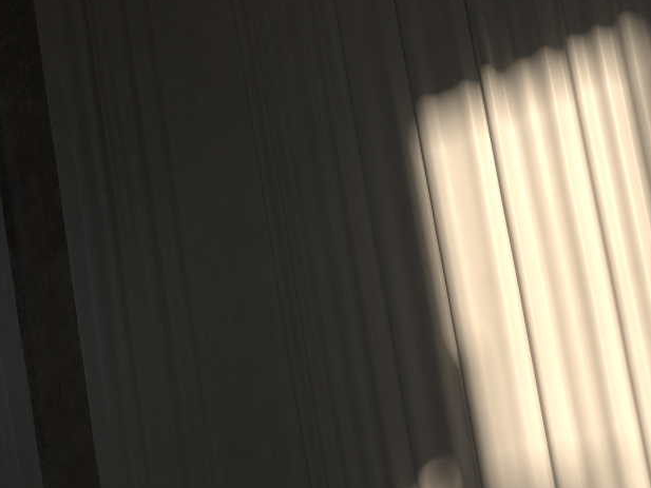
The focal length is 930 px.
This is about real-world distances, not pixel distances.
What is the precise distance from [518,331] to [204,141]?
11.8ft

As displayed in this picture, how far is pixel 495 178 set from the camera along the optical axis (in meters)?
7.48

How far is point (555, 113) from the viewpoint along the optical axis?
7.23 metres

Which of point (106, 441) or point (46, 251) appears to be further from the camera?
point (46, 251)

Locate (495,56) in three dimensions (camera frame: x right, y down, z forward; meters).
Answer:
(1.29, -1.40, 7.61)

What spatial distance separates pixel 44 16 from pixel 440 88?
486 centimetres

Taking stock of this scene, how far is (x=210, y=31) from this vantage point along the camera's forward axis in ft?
30.0

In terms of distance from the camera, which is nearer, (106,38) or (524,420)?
(524,420)

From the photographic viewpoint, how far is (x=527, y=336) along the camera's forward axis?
714cm

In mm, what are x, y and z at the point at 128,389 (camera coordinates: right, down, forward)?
(-1961, 1422, 9065)

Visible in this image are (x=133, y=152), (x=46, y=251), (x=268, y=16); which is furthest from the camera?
(x=46, y=251)

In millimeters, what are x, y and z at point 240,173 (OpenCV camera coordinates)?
(-785, -630, 8747)

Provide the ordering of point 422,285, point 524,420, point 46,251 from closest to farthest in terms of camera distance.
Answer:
point 524,420 < point 422,285 < point 46,251

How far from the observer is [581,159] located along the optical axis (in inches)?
282

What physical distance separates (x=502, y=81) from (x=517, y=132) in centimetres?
42

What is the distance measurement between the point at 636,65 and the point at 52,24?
6.21 meters

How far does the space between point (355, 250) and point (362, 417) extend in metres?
1.41

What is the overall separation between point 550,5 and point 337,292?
2697mm

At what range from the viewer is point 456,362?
743 cm

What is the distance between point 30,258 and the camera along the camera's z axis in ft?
34.1

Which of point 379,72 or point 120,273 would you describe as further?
point 120,273

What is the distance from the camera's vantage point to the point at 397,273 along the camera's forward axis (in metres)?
7.73

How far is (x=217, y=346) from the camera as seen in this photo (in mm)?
8633
